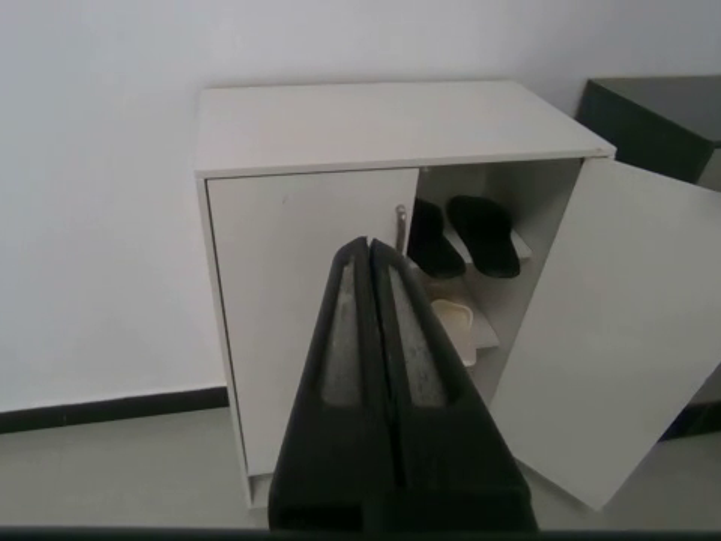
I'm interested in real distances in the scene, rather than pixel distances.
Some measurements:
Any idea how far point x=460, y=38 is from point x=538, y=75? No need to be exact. 150 mm
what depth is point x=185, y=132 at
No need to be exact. 681 mm
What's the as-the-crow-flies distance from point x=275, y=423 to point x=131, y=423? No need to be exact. 463 mm
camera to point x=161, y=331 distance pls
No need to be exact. 894 mm
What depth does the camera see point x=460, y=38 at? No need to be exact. 706 mm
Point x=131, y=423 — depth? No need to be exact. 1006 mm
